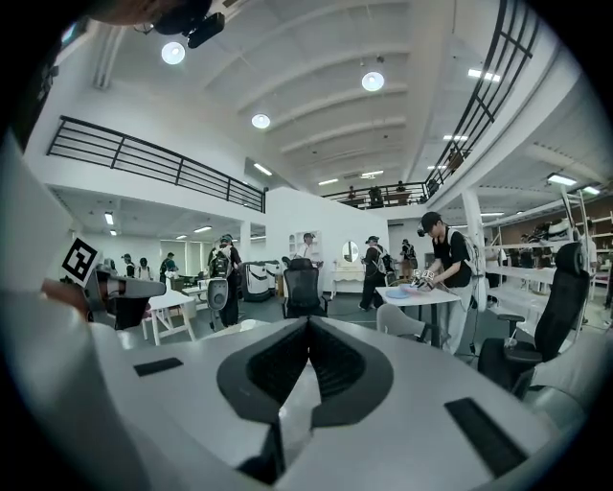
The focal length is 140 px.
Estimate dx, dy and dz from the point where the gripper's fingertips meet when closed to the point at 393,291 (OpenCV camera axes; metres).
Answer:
(0.884, 0.404, 1.253)

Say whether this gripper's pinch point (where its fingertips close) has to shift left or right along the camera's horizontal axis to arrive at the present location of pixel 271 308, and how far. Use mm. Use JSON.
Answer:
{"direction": "left", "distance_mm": 860}

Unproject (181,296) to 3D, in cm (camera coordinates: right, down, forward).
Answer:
(-155.8, 60.0, 136.7)

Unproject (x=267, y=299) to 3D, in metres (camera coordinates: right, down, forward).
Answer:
(-1.141, 1.425, 3.734)

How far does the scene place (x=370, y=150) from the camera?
5.563 m

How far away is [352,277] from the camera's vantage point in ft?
11.820

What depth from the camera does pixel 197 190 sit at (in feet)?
9.825

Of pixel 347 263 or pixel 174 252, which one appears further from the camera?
pixel 174 252

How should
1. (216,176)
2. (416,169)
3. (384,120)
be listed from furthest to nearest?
(416,169), (384,120), (216,176)

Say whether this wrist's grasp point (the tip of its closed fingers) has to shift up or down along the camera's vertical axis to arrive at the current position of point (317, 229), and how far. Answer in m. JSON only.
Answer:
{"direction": "up", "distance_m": 0.577}

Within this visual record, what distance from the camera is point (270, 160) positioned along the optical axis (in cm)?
556.9

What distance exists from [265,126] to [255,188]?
2195 mm

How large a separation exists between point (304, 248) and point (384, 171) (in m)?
6.571

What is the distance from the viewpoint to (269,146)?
5326 millimetres

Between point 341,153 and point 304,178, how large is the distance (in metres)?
2.708

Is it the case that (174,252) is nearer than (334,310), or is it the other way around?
(334,310)

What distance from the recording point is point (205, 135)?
3.031 meters

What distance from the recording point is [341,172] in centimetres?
735.9

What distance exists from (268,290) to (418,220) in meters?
5.941

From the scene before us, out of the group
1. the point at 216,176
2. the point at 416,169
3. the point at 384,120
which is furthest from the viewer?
the point at 416,169

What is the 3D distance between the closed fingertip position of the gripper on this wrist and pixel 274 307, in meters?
3.430

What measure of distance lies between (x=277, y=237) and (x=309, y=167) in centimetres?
467.3

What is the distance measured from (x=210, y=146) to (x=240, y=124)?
1640 millimetres

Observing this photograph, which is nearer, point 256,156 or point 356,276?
point 356,276

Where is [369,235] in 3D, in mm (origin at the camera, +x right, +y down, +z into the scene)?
(1626, -328, 3759)

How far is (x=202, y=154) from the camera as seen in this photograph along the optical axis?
10.103 feet

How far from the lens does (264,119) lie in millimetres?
3228
